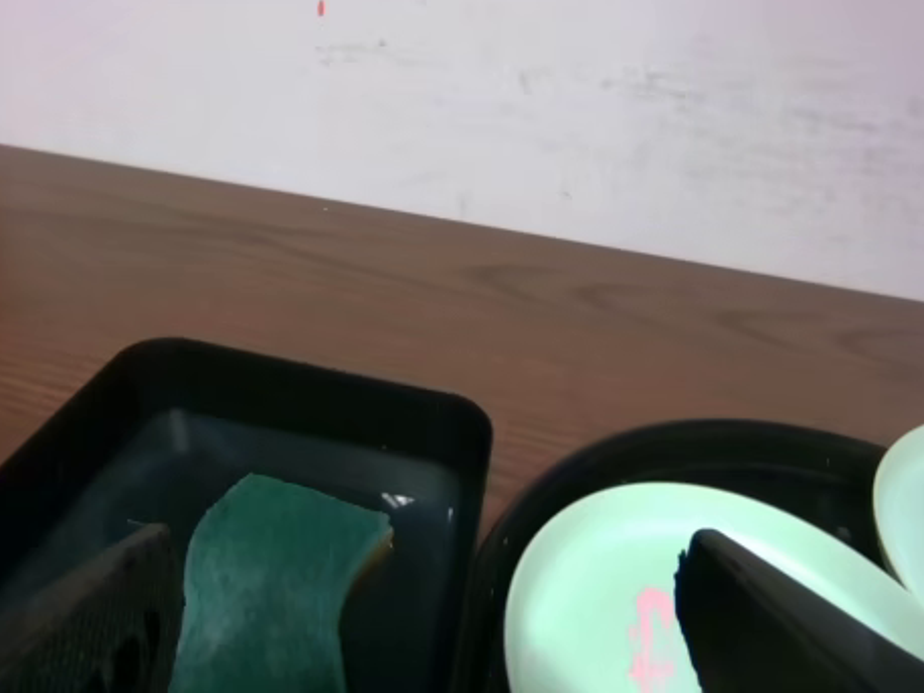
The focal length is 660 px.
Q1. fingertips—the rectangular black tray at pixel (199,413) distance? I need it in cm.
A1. 28.1

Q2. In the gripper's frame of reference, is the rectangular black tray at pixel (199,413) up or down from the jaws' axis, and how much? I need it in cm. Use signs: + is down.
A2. 12.0

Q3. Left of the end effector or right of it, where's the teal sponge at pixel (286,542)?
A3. left

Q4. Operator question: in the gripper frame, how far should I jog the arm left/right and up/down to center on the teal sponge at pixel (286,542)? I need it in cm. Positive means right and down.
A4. -5.5, 11.1

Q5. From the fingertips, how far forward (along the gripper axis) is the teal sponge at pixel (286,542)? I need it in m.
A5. 0.119

